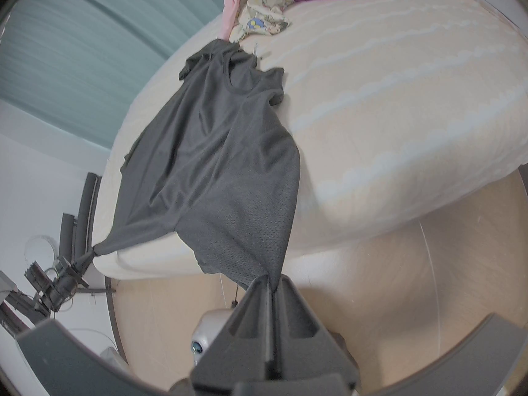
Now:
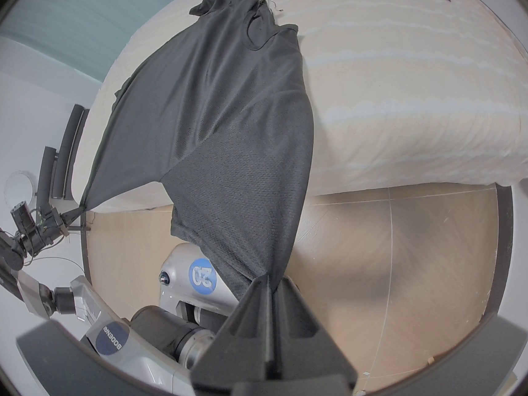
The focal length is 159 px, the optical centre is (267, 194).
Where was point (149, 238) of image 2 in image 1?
[176, 301]
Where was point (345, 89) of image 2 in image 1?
[357, 143]
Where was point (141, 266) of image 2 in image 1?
[171, 328]
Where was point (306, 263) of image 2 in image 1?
[345, 308]
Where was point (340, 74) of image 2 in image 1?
[346, 125]
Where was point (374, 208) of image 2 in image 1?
[404, 232]
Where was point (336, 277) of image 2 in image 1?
[380, 315]
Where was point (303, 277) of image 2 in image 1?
[344, 322]
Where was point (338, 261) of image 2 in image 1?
[379, 298]
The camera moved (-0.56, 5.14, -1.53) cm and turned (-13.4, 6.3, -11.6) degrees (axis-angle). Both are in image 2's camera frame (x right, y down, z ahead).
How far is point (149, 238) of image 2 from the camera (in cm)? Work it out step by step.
In image 1: (176, 301)
Lens distortion: too large to triangulate
Depth ~ 85.6 cm
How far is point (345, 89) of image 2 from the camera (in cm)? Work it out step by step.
In image 1: (357, 143)
Lens distortion: too large to triangulate
Depth ~ 13.7 cm
